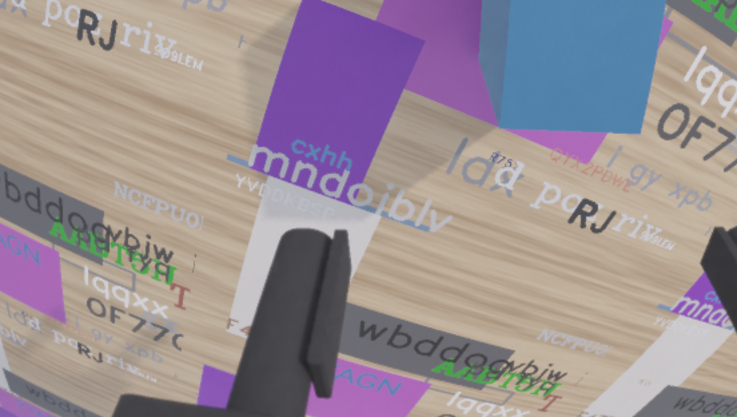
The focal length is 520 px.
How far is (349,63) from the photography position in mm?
228

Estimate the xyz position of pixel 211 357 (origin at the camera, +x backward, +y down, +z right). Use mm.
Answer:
(-362, 110, -117)

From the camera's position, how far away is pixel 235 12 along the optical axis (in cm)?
21.9

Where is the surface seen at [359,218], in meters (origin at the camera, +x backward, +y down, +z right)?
(-0.277, 0.005, -0.005)

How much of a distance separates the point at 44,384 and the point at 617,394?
525mm

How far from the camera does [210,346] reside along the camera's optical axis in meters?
0.355

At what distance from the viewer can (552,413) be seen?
1.218 feet

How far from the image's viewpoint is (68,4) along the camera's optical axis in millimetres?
220

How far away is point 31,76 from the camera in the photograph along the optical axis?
9.66 inches

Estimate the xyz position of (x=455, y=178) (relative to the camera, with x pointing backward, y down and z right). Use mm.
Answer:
(-257, -15, 44)

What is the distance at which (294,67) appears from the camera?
0.760ft

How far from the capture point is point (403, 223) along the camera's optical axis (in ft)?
0.906

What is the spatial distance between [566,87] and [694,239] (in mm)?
184

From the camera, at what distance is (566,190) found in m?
0.255
